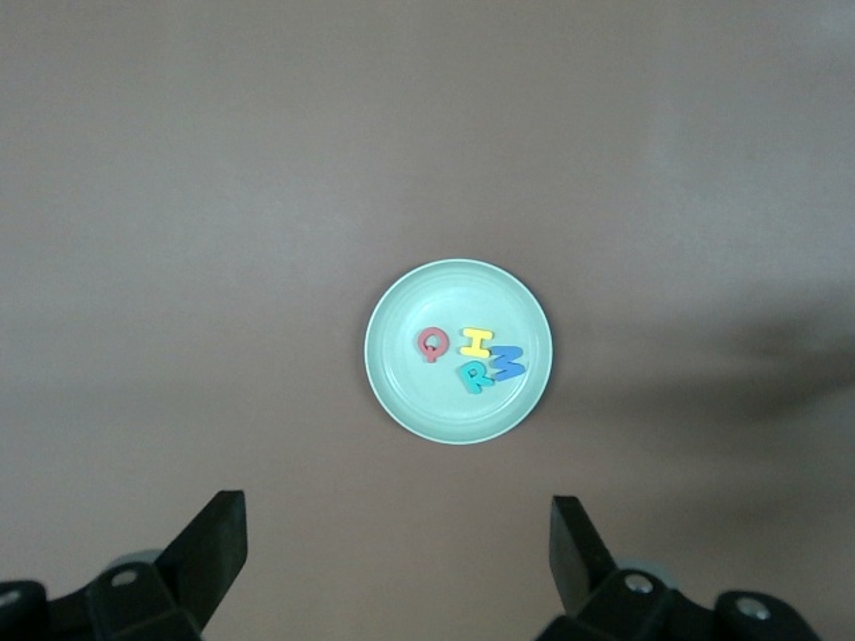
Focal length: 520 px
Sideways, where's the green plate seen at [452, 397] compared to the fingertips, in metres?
Taken left-right from the claw, the green plate seen at [452, 397] is located 0.032 metres right.

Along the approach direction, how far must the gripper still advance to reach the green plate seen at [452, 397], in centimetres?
Projected onto the approach axis, the distance from the fingertips to the green plate seen at [452, 397] comes to 40.9 centimetres.

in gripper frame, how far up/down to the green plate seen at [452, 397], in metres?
The up/down offset of the green plate seen at [452, 397] from the tool axis, in the gripper's own frame, is 0.053 metres down.

